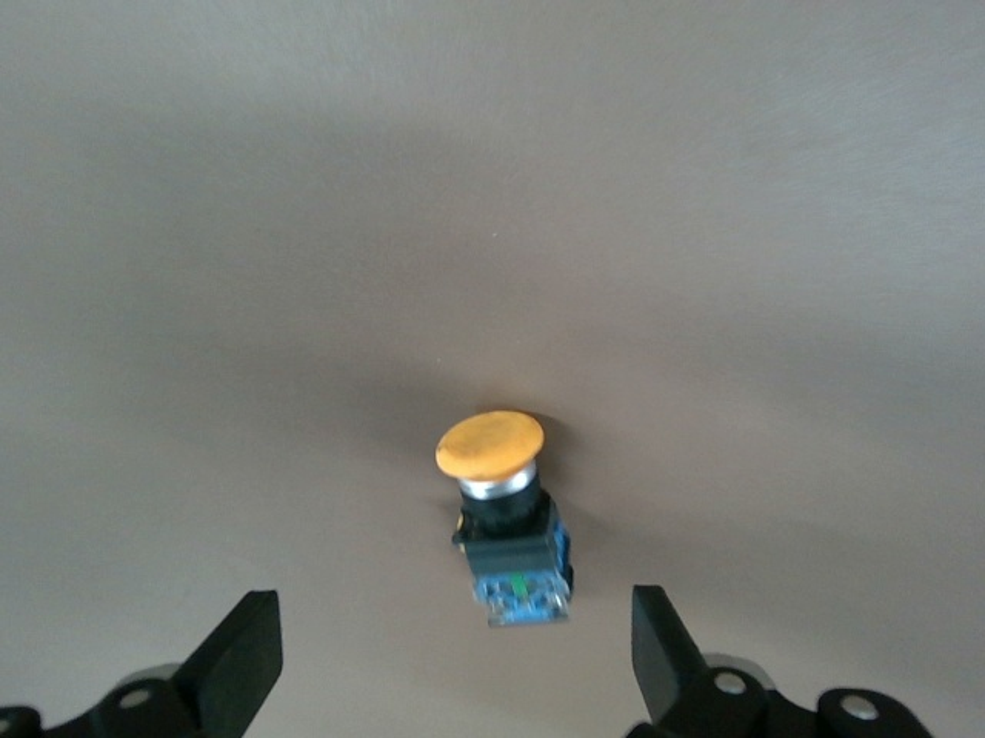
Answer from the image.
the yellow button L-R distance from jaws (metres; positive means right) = +0.008
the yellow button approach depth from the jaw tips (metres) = 0.049
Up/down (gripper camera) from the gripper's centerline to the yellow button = up
